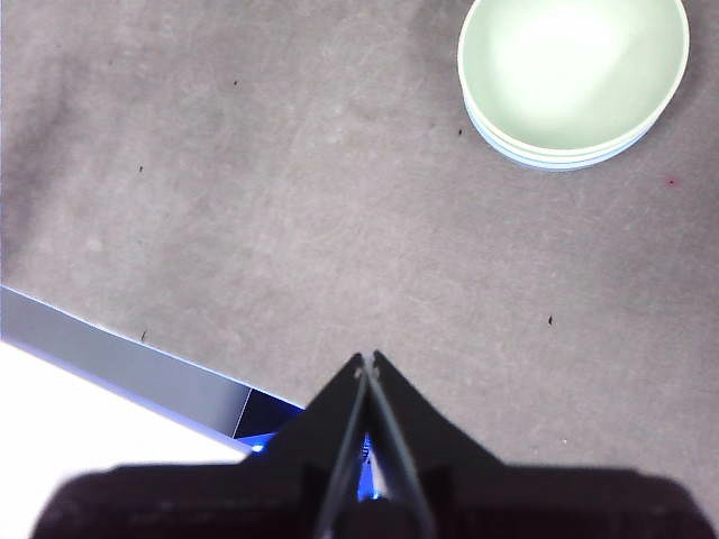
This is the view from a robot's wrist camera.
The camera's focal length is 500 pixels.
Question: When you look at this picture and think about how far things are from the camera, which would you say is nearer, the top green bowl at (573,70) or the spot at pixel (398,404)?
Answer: the spot at pixel (398,404)

